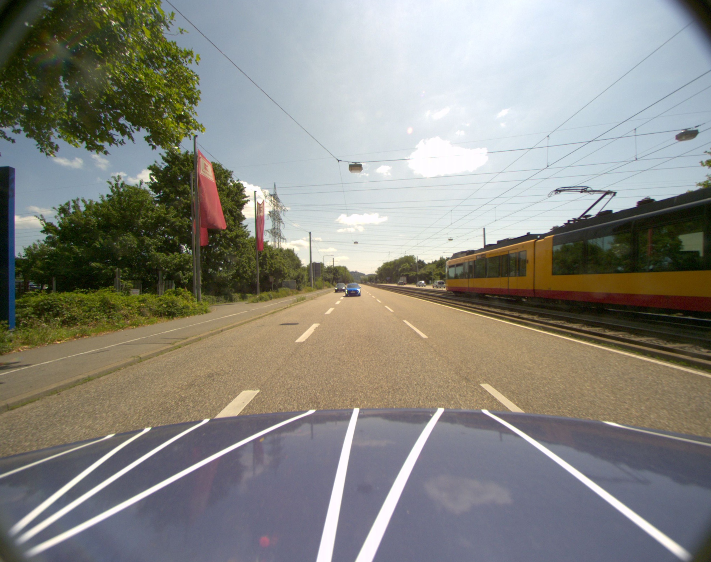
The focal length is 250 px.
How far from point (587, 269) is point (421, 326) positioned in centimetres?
681

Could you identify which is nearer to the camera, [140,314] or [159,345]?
[159,345]

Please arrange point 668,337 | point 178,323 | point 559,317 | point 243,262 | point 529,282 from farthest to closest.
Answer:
point 243,262, point 529,282, point 178,323, point 559,317, point 668,337

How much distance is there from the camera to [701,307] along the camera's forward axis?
6.26 meters

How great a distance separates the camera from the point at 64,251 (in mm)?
15328

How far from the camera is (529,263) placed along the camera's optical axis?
12561 millimetres

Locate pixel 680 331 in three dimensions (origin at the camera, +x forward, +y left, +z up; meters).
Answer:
(7.07, -9.18, -1.36)

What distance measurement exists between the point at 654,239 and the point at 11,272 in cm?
2054

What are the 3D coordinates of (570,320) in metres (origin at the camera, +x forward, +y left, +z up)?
(9.65, -8.24, -1.42)

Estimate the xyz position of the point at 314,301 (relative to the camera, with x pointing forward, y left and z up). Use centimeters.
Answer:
(2341, 401, -166)

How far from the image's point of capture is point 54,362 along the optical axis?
5520 mm

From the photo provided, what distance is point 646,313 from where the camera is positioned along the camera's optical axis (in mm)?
7650

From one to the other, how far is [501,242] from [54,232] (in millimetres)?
30381

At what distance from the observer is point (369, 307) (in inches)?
629

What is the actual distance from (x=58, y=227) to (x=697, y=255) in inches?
1262

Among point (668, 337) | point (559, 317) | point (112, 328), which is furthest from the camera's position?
point (559, 317)

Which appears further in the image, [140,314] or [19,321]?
[140,314]

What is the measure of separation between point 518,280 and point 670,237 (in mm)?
5302

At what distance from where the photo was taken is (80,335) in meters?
7.48

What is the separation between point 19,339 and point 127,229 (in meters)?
13.5

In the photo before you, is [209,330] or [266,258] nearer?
[209,330]

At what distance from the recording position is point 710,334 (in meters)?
6.50

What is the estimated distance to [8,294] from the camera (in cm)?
657
